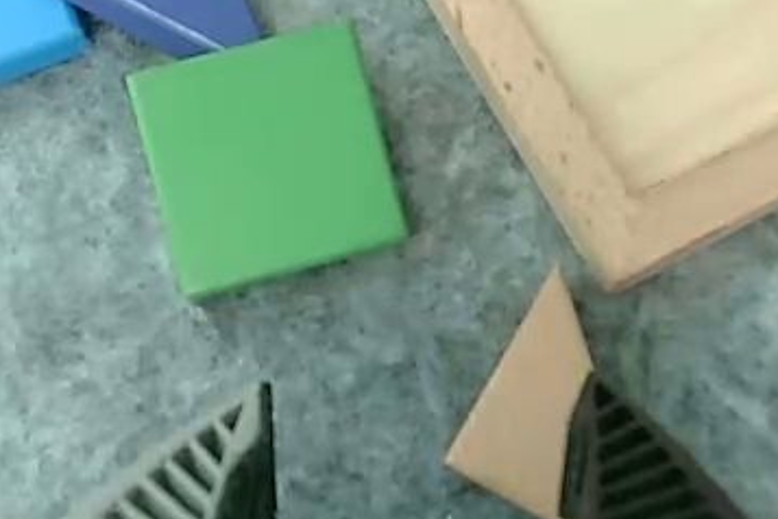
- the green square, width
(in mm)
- The physical width of the green square comes out to 30 millimetres.
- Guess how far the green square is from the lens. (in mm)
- The camera sees the green square at a depth of 131 millimetres.
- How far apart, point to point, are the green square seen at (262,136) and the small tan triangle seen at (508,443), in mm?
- The distance from the green square seen at (262,136) to the small tan triangle seen at (508,443) is 52 millimetres.
